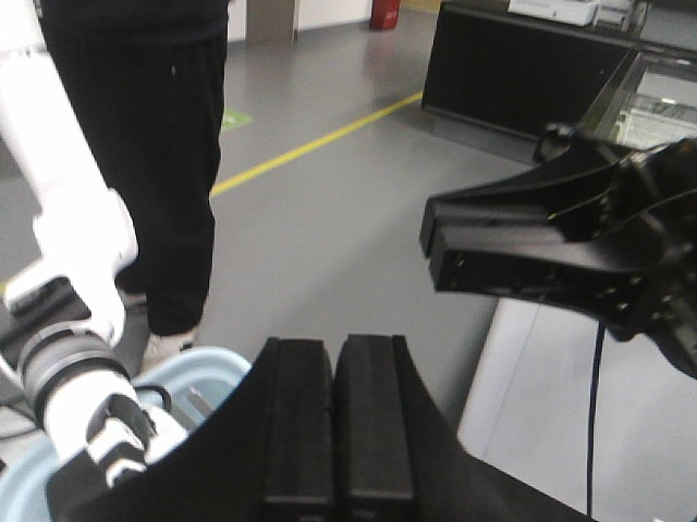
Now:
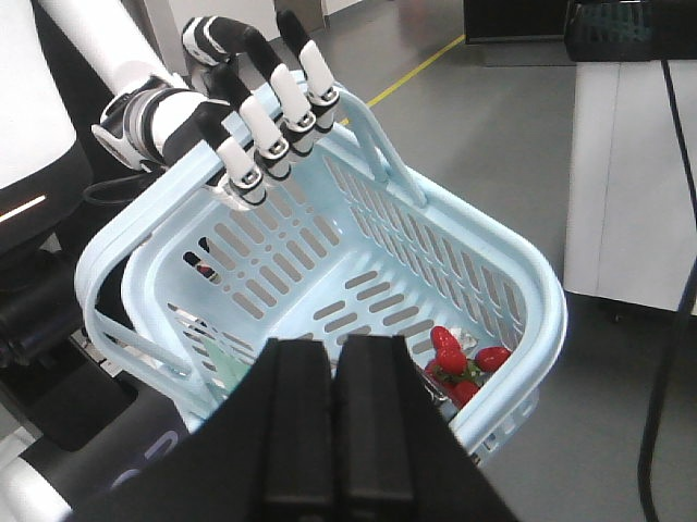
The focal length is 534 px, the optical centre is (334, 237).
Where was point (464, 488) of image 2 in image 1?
on the gripper
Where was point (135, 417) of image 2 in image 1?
out of view
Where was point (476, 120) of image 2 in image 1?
[412, 191]
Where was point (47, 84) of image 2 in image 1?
out of view
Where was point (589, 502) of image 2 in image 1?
out of view
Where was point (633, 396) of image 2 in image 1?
out of view
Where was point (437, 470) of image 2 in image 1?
on the gripper
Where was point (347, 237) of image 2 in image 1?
hidden
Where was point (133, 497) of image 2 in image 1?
on the gripper
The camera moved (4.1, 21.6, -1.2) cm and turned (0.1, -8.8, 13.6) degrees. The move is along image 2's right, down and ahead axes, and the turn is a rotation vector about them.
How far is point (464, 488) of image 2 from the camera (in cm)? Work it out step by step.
Same point in image 1: it moves with the camera, so can't triangulate
Depth by eye ≈ 7.3 cm
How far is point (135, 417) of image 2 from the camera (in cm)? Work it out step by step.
Same point in image 1: out of view, so can't triangulate
Depth by eye ≈ 83.2 cm
